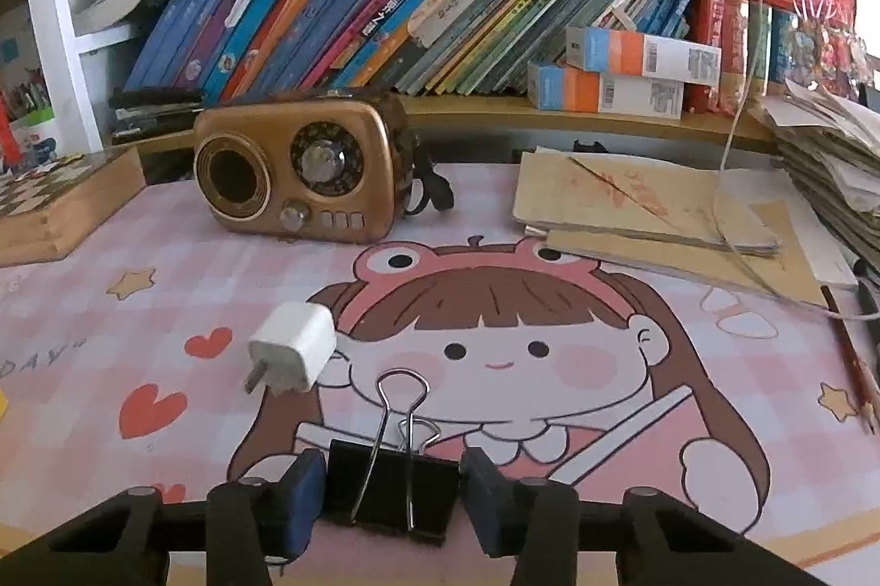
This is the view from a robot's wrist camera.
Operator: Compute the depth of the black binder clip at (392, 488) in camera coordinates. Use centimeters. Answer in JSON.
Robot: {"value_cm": 16.0}
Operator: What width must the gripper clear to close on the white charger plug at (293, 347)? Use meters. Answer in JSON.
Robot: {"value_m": 0.036}
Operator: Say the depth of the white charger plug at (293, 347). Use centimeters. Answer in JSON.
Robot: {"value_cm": 19.2}
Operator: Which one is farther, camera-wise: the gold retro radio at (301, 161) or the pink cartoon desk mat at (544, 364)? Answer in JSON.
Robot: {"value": "gold retro radio"}
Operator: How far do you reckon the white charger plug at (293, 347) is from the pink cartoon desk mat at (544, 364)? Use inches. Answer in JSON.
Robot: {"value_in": 4.1}
